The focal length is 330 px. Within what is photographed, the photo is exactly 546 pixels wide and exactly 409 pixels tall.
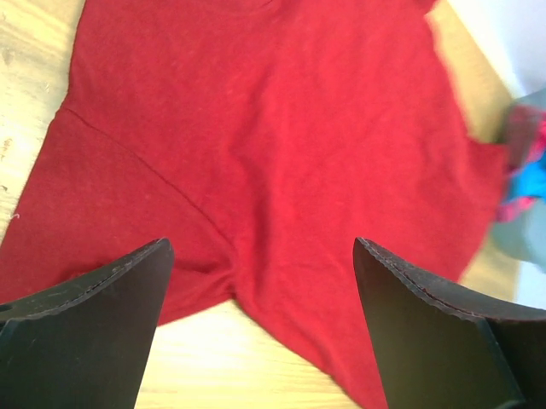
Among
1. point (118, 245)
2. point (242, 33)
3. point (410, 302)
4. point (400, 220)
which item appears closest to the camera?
point (410, 302)

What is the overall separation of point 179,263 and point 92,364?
0.201m

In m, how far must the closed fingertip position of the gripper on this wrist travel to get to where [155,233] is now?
0.154

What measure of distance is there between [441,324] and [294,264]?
0.286m

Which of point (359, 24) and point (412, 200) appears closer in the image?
point (359, 24)

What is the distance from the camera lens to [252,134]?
324mm

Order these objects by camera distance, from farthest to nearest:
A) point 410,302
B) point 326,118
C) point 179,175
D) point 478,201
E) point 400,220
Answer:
point 478,201 > point 400,220 > point 326,118 > point 179,175 > point 410,302

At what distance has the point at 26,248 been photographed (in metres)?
0.222

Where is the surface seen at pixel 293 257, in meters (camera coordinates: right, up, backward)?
(0.020, -0.052, -0.356)

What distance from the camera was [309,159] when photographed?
0.367 meters

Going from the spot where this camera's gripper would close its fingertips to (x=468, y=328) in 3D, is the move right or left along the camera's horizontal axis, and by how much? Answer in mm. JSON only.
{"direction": "right", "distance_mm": 43}

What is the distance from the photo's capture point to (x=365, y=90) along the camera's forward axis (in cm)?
41.7

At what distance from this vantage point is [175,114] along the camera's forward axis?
0.280 meters

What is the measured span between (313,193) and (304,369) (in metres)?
0.196

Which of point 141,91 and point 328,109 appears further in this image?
point 328,109

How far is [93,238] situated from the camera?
0.246 m

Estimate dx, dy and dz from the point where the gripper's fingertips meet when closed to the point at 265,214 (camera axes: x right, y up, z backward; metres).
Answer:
(-0.004, 0.011, -0.185)

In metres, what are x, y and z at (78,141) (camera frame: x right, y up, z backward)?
(-0.142, 0.049, -0.239)

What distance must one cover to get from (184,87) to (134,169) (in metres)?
0.084

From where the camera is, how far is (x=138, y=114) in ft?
0.862

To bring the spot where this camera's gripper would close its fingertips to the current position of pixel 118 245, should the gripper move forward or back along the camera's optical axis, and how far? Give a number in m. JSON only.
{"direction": "forward", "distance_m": 0.106}

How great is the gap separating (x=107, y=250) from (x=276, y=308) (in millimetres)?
173

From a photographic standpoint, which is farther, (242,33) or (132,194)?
(242,33)

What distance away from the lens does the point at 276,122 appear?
1.115 feet

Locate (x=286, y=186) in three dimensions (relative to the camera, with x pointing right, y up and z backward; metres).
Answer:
(0.011, 0.024, -0.349)

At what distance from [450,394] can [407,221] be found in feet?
1.408

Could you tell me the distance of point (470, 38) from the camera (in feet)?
1.876
